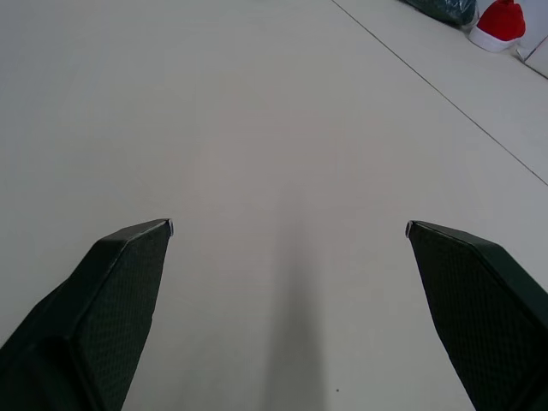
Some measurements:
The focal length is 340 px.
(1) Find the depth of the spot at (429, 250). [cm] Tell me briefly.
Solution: Looks like 8.8 cm.
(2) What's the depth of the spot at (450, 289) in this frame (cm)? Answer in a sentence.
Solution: Its depth is about 7.7 cm.
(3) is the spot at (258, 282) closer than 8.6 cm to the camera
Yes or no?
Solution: No
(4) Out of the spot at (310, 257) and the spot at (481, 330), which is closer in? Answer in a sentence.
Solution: The spot at (481, 330) is in front.
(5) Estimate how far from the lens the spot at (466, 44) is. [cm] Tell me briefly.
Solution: 50.9 cm, roughly.
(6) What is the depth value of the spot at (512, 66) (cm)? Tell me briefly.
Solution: Looks like 50.3 cm.
